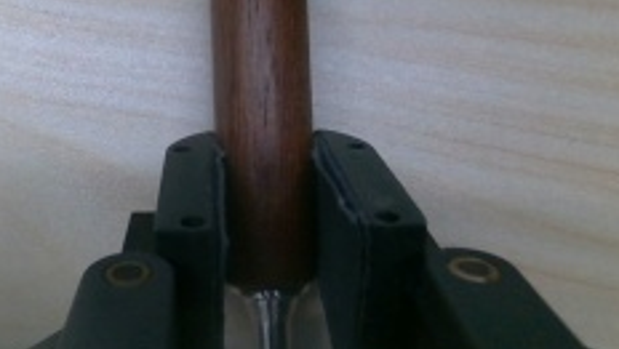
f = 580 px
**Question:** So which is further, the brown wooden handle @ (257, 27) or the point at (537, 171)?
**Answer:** The farther one is the point at (537, 171).

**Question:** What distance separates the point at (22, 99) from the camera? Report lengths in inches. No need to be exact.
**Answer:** I'd estimate 4 inches.

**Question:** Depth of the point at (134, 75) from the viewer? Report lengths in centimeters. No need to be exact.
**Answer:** Roughly 11 centimeters.

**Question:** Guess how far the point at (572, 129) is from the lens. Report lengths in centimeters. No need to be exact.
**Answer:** It's about 12 centimeters away.

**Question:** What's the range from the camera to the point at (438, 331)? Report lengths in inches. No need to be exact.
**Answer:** I'd say 3 inches.

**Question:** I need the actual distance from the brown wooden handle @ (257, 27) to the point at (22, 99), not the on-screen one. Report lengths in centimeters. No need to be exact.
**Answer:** Approximately 5 centimeters.

